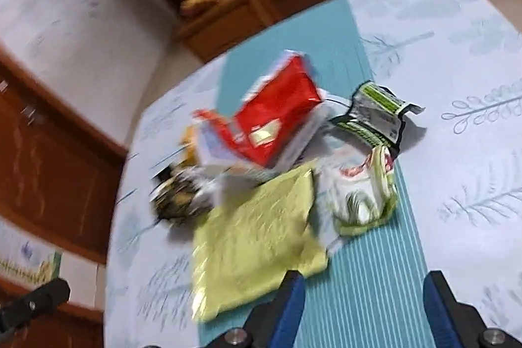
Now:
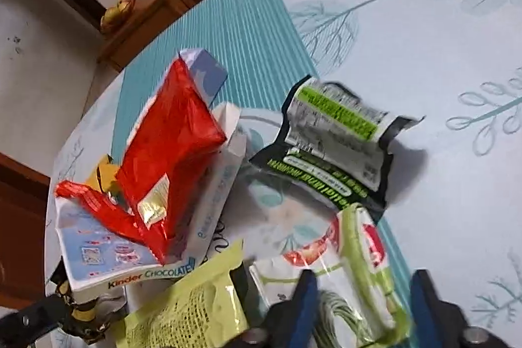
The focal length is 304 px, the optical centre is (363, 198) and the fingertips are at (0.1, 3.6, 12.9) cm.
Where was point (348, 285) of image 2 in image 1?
[371, 188]
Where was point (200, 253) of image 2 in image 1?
[284, 169]
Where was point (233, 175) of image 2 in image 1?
[316, 128]
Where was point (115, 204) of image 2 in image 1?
[232, 132]
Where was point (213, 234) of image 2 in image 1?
[295, 161]
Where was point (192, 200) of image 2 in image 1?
[285, 141]
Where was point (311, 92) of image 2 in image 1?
[369, 89]
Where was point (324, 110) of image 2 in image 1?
[374, 98]
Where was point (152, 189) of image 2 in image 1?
[265, 126]
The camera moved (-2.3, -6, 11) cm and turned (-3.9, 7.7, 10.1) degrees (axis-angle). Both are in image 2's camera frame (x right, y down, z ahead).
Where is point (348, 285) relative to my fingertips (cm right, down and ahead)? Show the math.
Match in image 1: (371, 188)
Lens distortion: small
Corrected for the turn = (371, 188) rotated by (3.9, -7.7, -10.1) degrees = (326, 170)
Shift in y = 170 - 285 = -115 px
Pixels from centre = 170 - 198 = -28 px
Depth = (focal length * move down - pixels from centre * move ahead) / shift = (304 * (-6) - (-28) * 11) / (-115) = (-1824 - (-308)) / (-115) = -1516 / (-115) = 13.2 cm
Right of the camera ≈ -0.7 cm
Down from the camera ≈ 3.9 cm
From the fingertips = (right, down, depth) - fingertips = (-0.7, 3.9, 13.2) - (0.1, 3.6, 12.9) = (-0.8, 0.3, 0.3) cm
Between the fingers? yes
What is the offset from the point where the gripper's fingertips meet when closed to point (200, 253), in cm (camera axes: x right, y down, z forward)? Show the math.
Match in image 1: (284, 169)
Lens distortion: too large to triangulate
Depth by eye ≈ 15.3 cm
Right of the camera ≈ -9.3 cm
Down from the camera ≈ 3.1 cm
From the fingertips = (right, down, depth) - fingertips = (-9.3, 3.1, 15.3) - (0.1, 3.6, 12.9) = (-9.4, -0.5, 2.4) cm
Between the fingers? no
